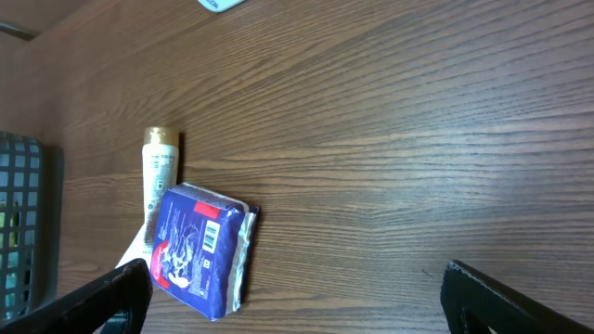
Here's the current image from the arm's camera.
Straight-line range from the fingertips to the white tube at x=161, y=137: 37.3 cm.
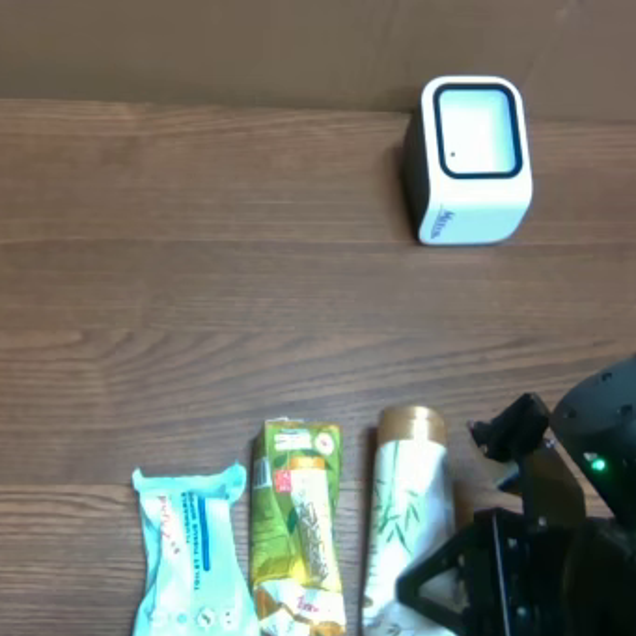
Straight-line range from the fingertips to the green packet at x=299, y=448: 30.9 cm.
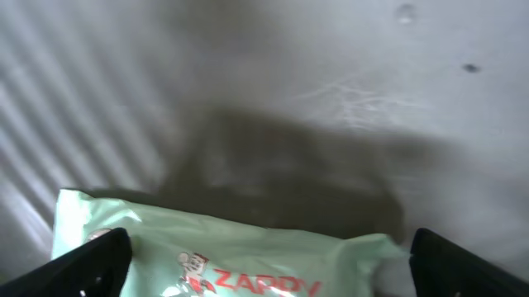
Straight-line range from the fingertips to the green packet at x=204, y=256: 2.0 cm.
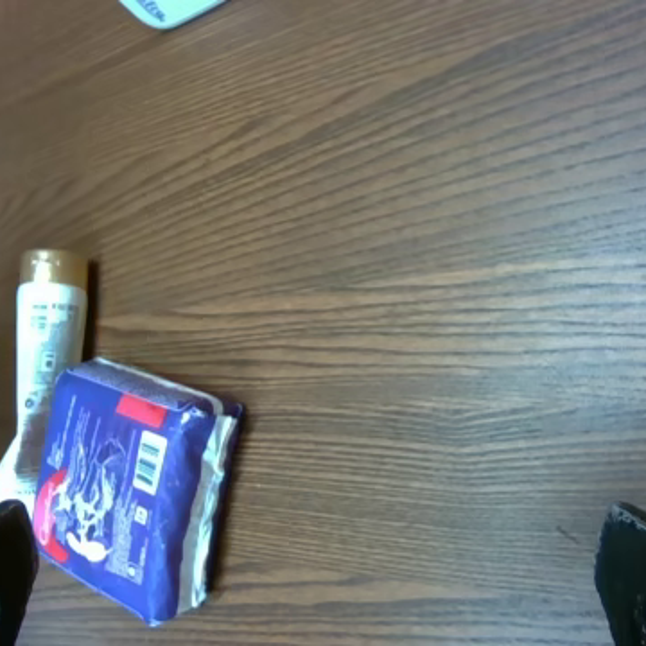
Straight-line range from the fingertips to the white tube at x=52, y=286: 36.8 cm.
